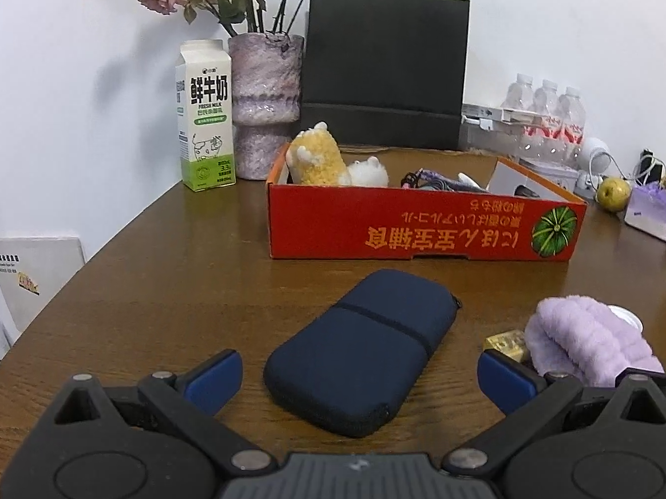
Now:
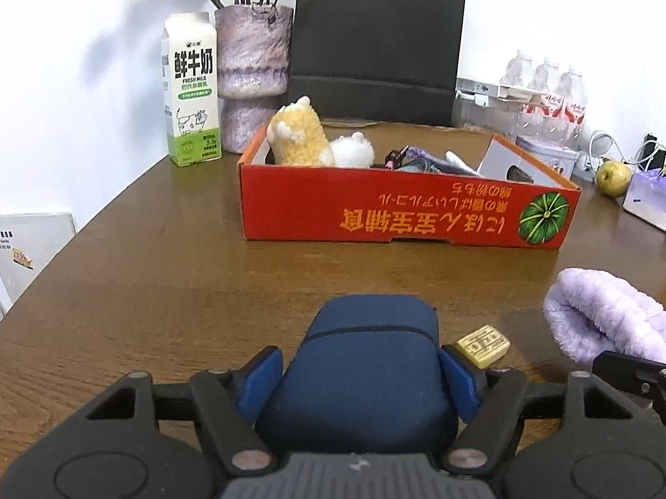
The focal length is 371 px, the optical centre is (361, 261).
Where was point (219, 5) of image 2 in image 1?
[232, 32]
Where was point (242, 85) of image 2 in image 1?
[256, 112]
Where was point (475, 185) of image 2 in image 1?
[491, 202]
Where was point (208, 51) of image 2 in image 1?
[223, 77]
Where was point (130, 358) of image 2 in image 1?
[167, 369]
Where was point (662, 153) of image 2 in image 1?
[659, 167]
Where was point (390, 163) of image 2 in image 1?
[406, 185]
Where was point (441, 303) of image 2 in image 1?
[466, 313]
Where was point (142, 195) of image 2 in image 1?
[160, 218]
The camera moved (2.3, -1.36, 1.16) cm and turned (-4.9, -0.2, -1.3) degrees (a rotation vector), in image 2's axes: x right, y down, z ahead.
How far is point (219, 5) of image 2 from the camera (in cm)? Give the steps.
Same point in image 1: (232, 32)
Lens distortion: too large to triangulate
Estimated depth: about 42.3 cm
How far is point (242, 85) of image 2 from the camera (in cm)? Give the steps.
Same point in image 1: (256, 112)
Lens distortion: too large to triangulate
Estimated depth: about 47.6 cm
